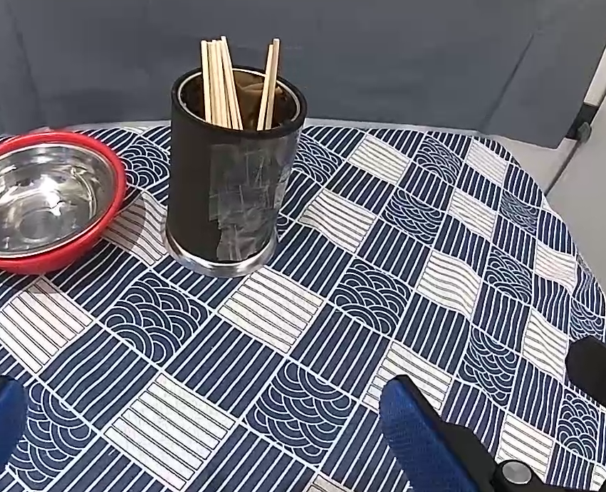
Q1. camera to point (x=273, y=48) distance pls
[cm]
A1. That's 34.8 centimeters.

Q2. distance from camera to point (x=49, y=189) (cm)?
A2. Somewhere near 38.9 centimeters.

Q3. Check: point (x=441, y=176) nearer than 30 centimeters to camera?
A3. No

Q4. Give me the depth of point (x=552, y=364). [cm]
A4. Approximately 44.0 centimeters.

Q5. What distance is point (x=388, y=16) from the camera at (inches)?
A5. 19.7 inches, roughly.

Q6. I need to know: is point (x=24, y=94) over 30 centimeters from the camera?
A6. Yes

